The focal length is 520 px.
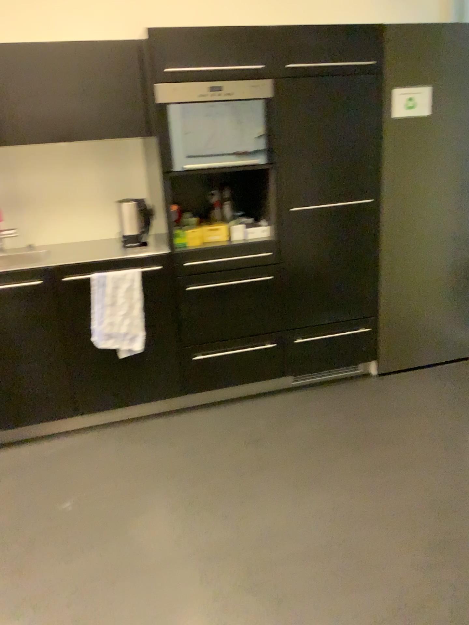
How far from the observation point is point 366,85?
2.62 m

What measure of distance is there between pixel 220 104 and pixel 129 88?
18.1 inches

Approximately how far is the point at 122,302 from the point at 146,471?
2.61ft

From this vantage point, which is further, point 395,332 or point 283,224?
point 395,332

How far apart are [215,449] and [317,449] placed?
19.0 inches

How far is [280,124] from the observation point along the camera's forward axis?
2.55 m

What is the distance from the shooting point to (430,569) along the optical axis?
1718mm

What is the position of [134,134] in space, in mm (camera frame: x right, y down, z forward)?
(-489, -847, 2570)

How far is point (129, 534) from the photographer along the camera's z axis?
196 cm

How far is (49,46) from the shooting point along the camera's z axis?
240 centimetres

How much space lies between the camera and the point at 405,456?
233 centimetres

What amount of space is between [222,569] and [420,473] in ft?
3.12

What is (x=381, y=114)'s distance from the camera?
106 inches

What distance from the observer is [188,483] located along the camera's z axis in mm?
2236

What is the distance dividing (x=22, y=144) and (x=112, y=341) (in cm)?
104

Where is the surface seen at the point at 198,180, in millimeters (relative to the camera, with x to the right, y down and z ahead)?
(-215, -755, 3141)

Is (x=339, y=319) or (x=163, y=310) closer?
(x=163, y=310)

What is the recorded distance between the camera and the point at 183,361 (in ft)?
8.98

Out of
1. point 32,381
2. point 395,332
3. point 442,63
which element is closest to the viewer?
point 32,381

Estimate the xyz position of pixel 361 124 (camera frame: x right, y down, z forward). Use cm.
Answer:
(66, -93, 267)

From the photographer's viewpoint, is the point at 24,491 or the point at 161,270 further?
the point at 161,270

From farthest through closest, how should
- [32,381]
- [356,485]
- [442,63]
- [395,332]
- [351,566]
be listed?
1. [395,332]
2. [442,63]
3. [32,381]
4. [356,485]
5. [351,566]

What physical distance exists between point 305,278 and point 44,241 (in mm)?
1480
